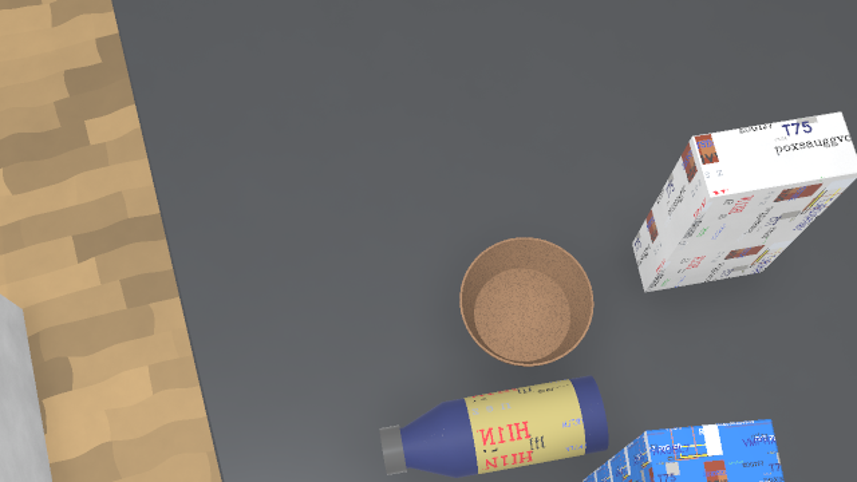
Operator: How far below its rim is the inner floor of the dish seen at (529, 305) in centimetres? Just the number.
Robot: 3.5
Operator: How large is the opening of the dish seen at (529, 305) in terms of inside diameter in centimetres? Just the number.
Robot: 8.6
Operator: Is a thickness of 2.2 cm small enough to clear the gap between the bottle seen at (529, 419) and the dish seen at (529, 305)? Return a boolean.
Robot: False
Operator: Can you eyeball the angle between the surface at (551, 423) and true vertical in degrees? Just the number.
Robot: 78
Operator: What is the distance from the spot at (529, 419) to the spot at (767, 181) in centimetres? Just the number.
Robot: 20.7
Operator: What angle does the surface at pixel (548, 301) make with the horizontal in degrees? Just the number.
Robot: 0
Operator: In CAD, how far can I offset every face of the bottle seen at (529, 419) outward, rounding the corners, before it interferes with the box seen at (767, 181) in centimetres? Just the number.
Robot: 8.0
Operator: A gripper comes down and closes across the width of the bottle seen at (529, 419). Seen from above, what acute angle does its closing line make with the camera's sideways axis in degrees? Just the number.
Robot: 81
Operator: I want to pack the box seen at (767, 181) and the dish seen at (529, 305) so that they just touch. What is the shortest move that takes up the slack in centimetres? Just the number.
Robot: 4.4
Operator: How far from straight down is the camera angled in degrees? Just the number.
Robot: 20
